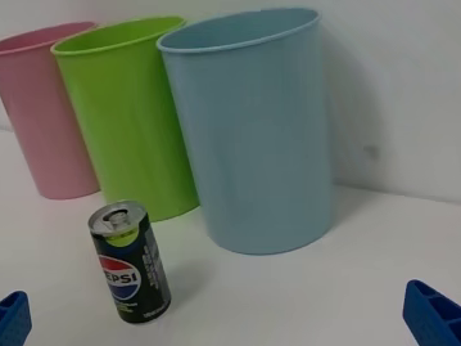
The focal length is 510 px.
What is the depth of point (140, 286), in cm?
44.7
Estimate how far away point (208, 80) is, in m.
0.456
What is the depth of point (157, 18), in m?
0.659
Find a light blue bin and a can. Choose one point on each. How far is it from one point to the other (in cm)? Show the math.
Light blue bin: pixel (251, 126), depth ≈ 47.0 cm
Can: pixel (130, 263), depth ≈ 43.4 cm
Gap across the image ≈ 15.9 cm
Depth gap = 47.0 - 43.4 = 3.6 cm
Distance = √(gap across the image² + depth gap²) = √(15.9² + 3.6²) = 16.3 cm
